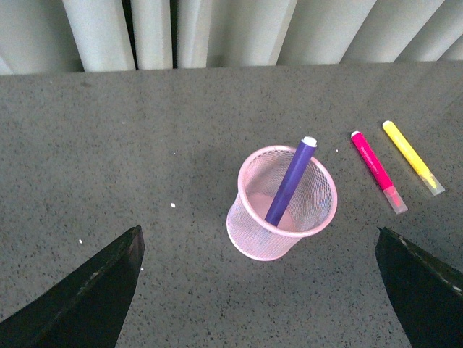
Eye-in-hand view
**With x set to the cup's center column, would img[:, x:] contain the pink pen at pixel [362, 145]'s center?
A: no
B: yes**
B

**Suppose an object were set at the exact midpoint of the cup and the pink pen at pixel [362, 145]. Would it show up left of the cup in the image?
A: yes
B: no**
B

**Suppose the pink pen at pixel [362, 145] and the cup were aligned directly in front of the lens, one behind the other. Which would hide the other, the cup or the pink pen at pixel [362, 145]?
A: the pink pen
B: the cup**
B

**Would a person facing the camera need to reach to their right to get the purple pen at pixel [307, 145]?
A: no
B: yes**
A

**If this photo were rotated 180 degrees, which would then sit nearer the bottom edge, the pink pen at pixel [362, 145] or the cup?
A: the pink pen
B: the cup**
A

